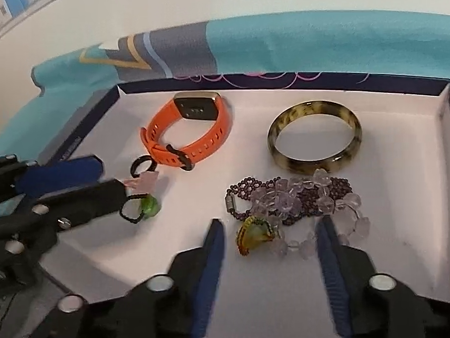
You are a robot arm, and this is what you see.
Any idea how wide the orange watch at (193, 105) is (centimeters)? I'd say 6.7 cm.
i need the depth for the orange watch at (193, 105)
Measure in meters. Close to 0.233 m.
